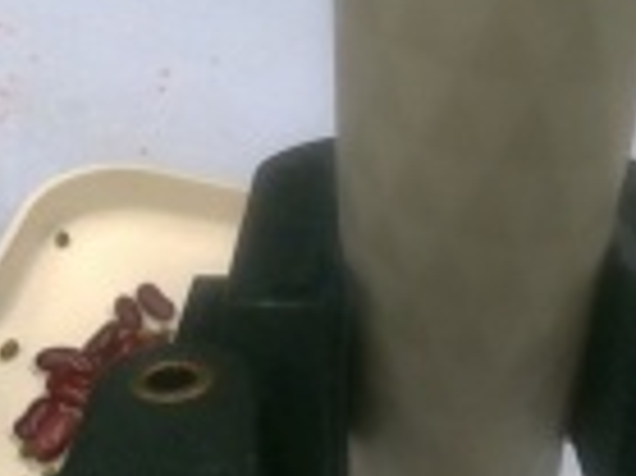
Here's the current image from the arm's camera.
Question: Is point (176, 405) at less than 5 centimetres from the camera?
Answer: No

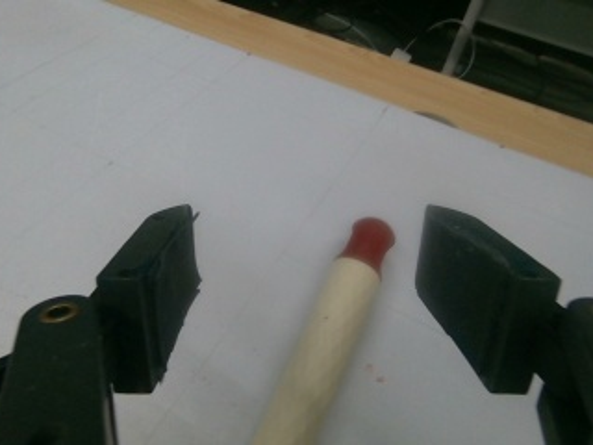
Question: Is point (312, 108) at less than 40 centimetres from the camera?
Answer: Yes

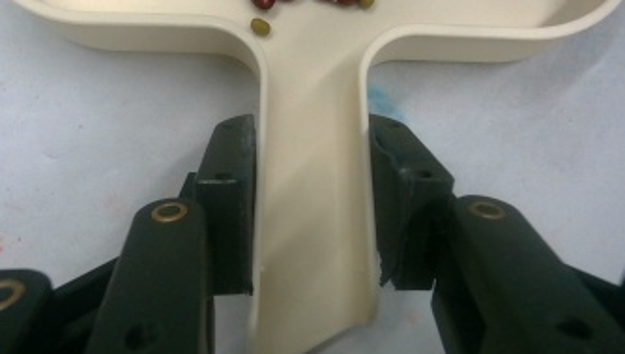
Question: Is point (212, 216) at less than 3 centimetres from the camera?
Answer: No

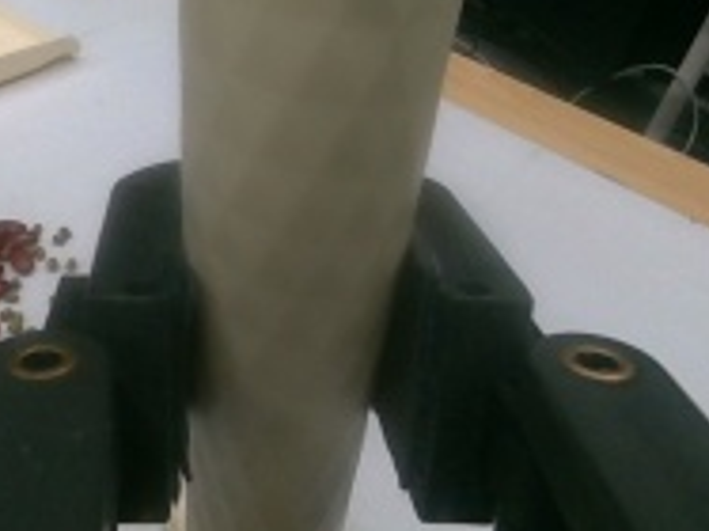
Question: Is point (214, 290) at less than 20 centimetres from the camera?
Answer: Yes

